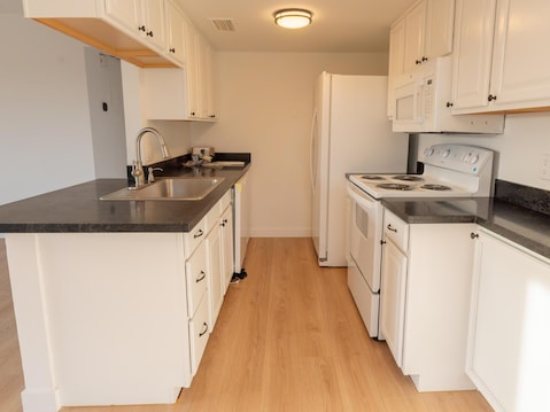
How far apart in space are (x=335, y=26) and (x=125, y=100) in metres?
1.87

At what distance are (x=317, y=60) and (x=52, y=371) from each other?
3.64 meters

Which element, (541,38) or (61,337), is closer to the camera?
(541,38)

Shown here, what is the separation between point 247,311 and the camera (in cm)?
251

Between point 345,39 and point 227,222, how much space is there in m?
2.22

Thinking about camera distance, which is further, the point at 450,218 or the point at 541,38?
the point at 450,218

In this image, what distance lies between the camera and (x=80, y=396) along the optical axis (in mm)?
1685

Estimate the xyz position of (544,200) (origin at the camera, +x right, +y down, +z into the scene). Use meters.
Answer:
(1.28, -0.03, 1.53)

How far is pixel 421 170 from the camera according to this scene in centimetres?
283

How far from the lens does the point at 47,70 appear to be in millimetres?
3583

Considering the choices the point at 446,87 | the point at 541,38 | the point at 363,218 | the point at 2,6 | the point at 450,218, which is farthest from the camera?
the point at 2,6

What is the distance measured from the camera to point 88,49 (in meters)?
3.56

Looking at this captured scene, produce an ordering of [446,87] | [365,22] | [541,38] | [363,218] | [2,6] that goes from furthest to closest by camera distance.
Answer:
1. [2,6]
2. [365,22]
3. [363,218]
4. [446,87]
5. [541,38]

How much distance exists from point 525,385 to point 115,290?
1657mm

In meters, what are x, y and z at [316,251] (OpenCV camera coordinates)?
(0.45, 0.48, 3.59)

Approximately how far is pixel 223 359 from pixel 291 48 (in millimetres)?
3178

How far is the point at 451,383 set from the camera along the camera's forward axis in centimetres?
172

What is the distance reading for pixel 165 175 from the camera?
2.83 metres

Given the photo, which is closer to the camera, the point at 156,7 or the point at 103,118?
the point at 156,7

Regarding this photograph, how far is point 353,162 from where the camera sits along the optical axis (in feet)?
9.98

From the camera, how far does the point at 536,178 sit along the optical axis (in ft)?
5.20

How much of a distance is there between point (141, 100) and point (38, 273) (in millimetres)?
1472

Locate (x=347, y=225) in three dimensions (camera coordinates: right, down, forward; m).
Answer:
(0.65, 0.17, 2.98)
